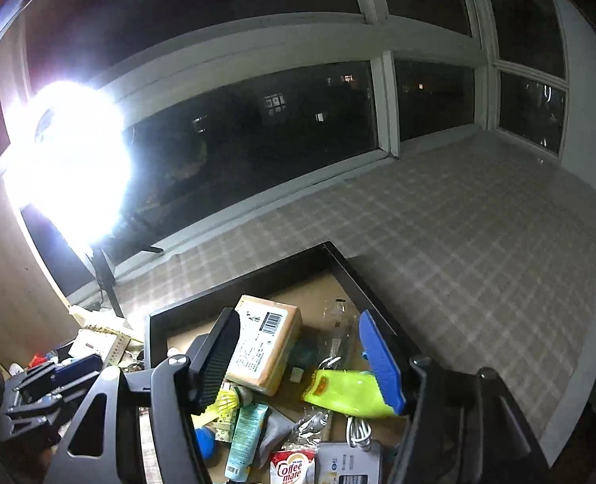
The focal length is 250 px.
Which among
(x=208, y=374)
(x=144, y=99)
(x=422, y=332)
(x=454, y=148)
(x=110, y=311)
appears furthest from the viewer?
(x=454, y=148)

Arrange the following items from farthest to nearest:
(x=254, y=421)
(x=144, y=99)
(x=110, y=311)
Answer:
(x=110, y=311) → (x=144, y=99) → (x=254, y=421)

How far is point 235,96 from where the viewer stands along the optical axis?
1.498 feet

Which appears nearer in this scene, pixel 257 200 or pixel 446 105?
pixel 257 200

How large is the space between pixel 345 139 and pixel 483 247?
18.12 inches

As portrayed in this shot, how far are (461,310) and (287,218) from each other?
389 millimetres

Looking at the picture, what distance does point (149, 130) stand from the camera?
15.94 inches

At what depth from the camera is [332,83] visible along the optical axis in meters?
0.529

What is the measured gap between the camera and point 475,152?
25.95 inches

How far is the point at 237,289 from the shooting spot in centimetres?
35.3

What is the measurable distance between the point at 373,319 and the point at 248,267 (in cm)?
36.6

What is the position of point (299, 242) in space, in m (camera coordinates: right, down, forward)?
(0.003, 0.001, 0.468)

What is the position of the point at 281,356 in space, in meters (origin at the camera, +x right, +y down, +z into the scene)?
(-0.019, 0.127, 0.251)

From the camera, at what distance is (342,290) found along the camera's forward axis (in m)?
0.359

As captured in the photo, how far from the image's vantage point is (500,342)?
8.85 inches

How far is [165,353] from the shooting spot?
0.305 meters

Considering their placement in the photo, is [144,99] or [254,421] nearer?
[254,421]

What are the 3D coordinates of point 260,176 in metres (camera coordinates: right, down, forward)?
(-0.093, -0.164, 0.589)

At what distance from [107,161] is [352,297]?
1.343 feet

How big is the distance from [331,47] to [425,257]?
20.02 inches

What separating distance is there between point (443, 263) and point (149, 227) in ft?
2.052

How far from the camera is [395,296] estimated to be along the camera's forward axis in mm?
332

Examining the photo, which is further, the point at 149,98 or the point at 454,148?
the point at 454,148
